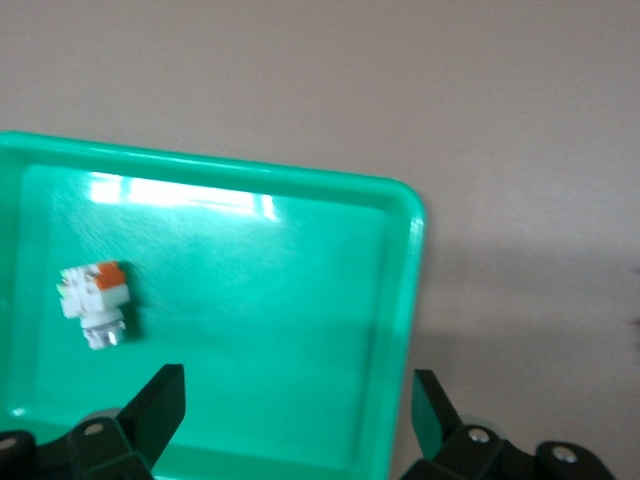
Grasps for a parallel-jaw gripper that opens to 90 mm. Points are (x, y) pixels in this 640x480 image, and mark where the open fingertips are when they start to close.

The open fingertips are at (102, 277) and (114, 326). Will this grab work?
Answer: No

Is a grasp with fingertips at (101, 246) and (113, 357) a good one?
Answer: Yes

